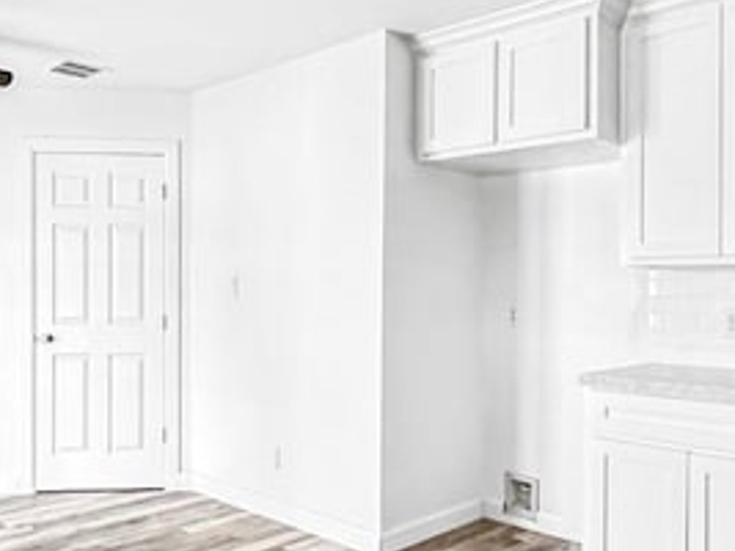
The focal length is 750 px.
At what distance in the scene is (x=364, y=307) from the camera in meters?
3.76

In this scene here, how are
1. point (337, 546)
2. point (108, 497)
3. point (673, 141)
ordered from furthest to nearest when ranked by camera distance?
point (108, 497) > point (337, 546) > point (673, 141)

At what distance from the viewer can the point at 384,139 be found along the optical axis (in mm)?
3687

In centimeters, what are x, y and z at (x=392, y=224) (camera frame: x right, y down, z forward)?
(15, -24, 372)

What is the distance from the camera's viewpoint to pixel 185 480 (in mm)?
4957

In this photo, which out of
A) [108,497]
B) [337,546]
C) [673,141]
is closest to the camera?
[673,141]

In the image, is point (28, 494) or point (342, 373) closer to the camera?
point (342, 373)

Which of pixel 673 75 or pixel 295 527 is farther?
pixel 295 527

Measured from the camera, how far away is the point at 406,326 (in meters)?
3.76

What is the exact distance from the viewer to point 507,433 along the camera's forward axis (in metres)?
4.07

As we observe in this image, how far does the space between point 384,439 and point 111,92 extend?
2.91m

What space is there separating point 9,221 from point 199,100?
139 cm

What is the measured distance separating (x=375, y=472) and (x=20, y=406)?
8.20ft

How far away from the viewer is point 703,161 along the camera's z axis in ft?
9.73

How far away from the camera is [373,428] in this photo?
368 centimetres

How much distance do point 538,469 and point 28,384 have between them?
316 cm

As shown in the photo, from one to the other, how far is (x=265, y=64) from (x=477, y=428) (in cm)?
237

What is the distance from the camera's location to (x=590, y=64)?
312cm

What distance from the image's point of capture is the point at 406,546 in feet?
12.2

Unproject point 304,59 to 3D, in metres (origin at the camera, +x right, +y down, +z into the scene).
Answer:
(-0.32, -1.18, 4.22)

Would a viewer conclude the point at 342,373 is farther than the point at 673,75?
Yes

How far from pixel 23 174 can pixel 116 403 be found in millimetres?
1529

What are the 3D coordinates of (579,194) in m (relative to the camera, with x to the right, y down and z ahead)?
(1.10, -0.41, 3.75)
